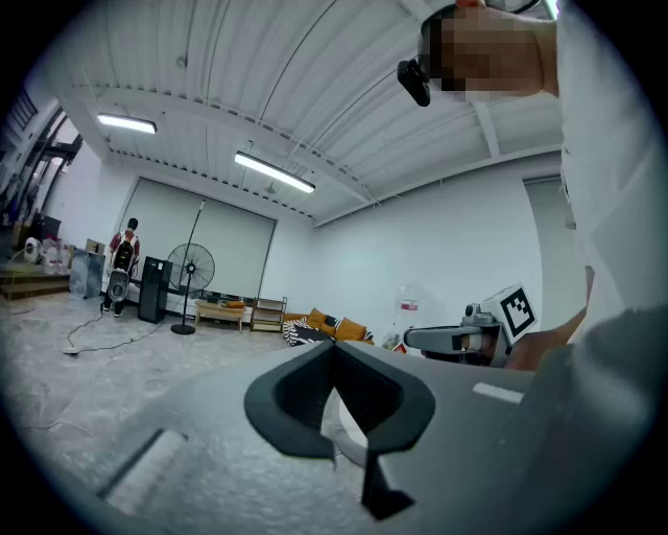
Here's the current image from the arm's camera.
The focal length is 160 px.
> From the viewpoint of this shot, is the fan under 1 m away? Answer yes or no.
no
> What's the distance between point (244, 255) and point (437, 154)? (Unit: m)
roughly 4.1 m
